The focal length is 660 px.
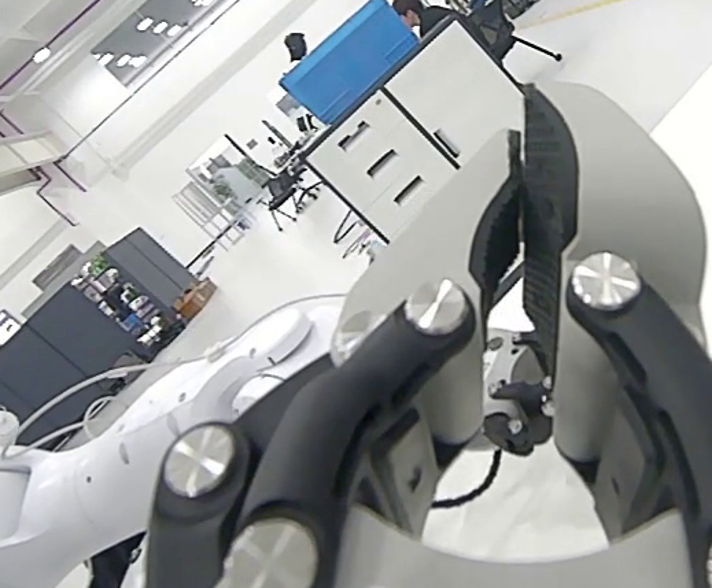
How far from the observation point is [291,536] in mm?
71

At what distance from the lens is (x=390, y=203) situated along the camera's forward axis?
2365mm

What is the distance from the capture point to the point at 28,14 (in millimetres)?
5847

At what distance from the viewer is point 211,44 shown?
20.723ft

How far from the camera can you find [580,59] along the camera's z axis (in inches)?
154.57

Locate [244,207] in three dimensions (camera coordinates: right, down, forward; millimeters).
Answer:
(-1004, -810, 6375)

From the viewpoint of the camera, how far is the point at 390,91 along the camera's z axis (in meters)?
2.229

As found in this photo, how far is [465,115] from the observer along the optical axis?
225.9 centimetres

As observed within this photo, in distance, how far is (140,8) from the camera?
6.274m

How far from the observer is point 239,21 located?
6287 millimetres

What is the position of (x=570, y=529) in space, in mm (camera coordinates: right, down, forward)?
(133, 145, 421)

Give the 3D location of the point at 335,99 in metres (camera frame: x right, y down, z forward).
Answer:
(-0.070, -0.685, 2.302)
